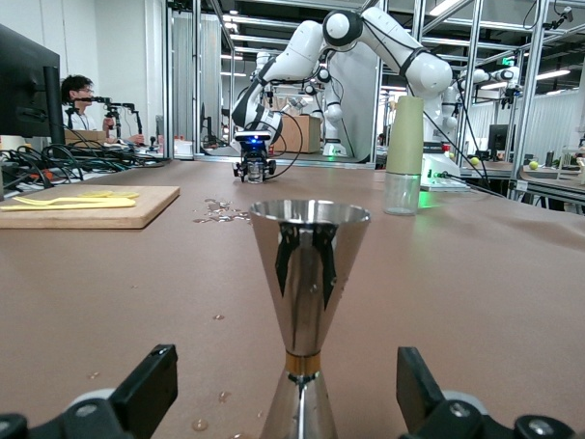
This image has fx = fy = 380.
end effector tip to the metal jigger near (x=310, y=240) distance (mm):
63
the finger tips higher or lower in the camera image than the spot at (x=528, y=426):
higher
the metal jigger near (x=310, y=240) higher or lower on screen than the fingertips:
higher
